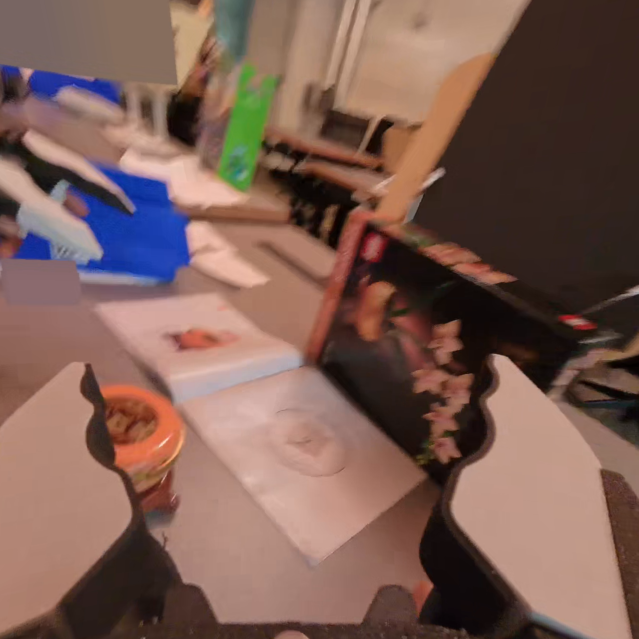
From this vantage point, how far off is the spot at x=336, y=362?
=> 492 millimeters.
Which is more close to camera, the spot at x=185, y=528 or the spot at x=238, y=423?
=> The spot at x=185, y=528.
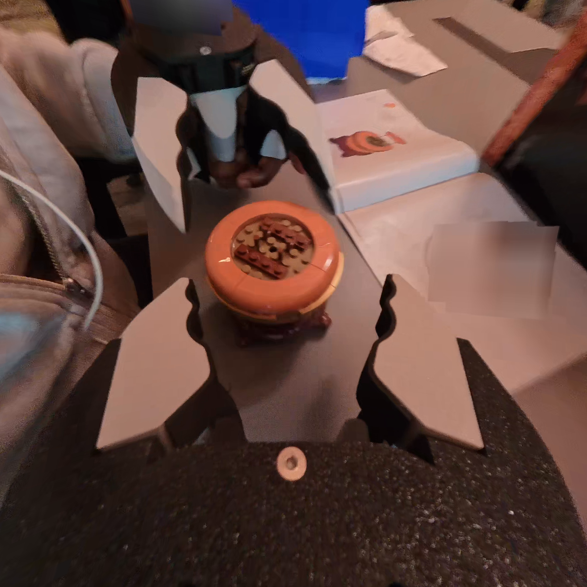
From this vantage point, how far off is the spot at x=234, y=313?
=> 156 millimeters.
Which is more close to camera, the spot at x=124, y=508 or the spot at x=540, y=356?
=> The spot at x=124, y=508.
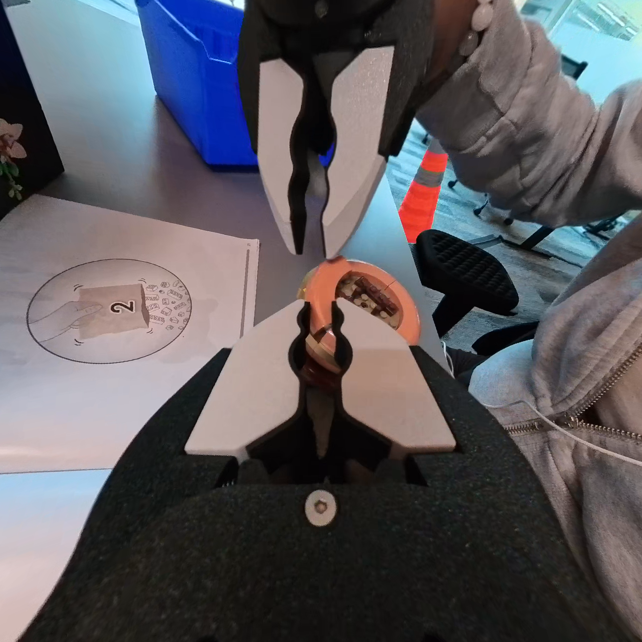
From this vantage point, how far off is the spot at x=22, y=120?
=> 186 millimeters.
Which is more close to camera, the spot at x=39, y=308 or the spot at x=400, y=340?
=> The spot at x=400, y=340.
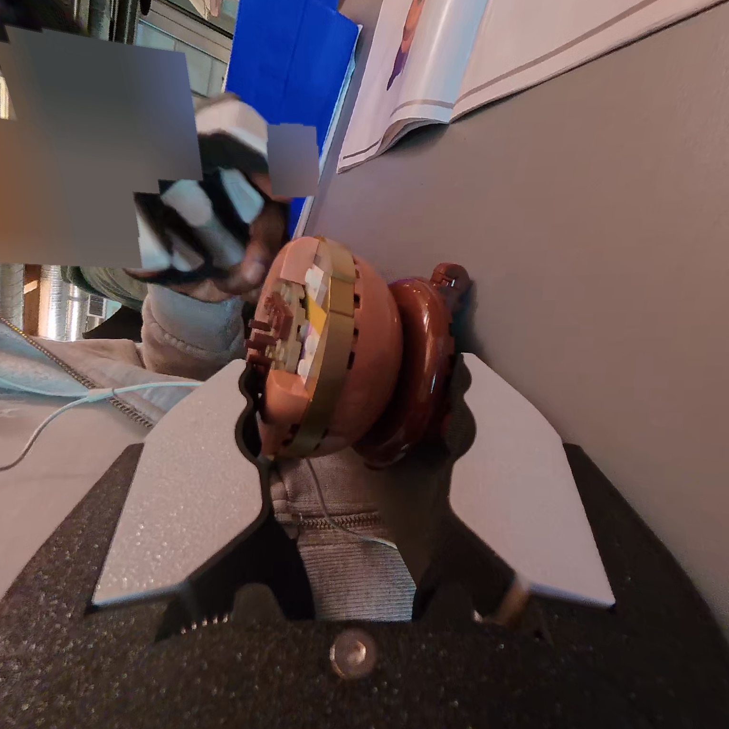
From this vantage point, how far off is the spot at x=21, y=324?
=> 4045 millimeters.
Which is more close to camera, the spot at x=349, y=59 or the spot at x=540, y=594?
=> The spot at x=540, y=594.
